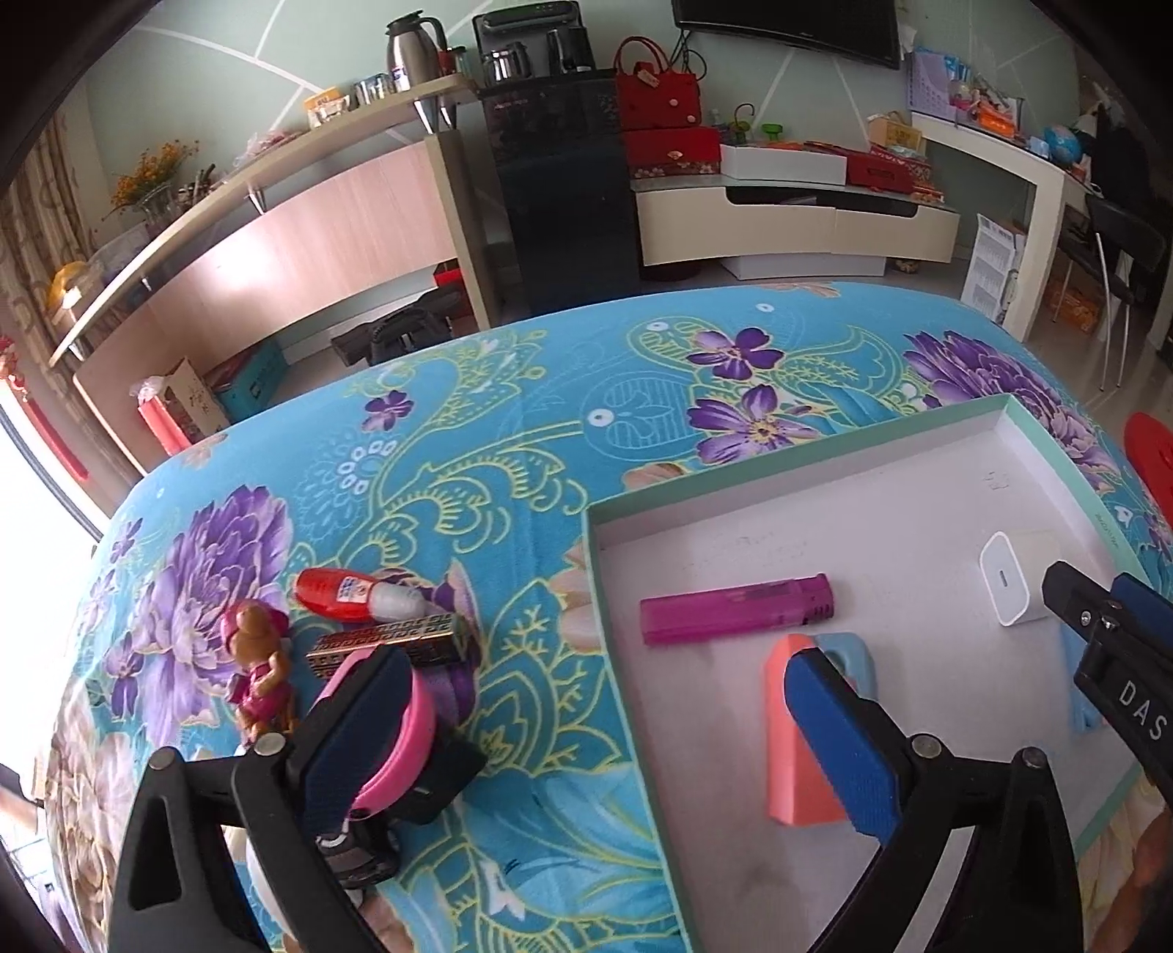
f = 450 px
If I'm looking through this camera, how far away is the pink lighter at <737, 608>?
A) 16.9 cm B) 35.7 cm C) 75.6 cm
A
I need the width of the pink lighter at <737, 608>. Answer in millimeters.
20 mm.
